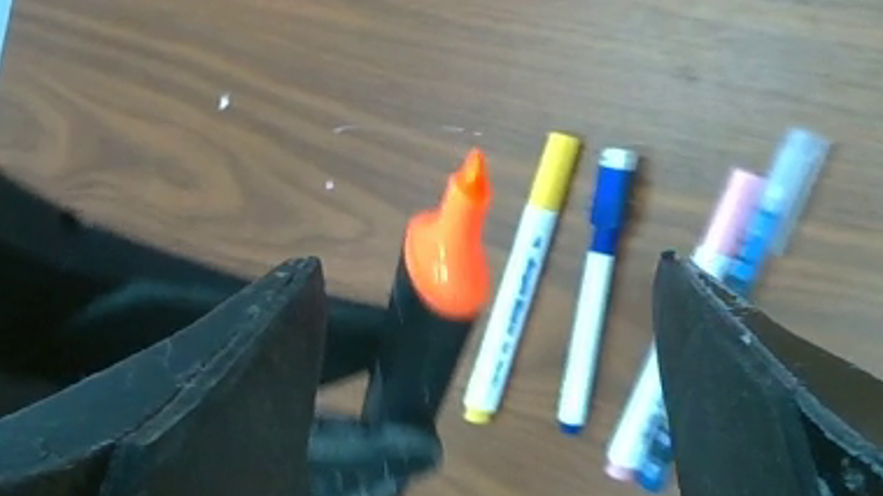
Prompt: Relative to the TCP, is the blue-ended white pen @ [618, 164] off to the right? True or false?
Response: true

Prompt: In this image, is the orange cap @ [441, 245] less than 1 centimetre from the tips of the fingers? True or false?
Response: false

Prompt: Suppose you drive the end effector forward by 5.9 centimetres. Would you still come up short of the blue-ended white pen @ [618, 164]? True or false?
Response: true

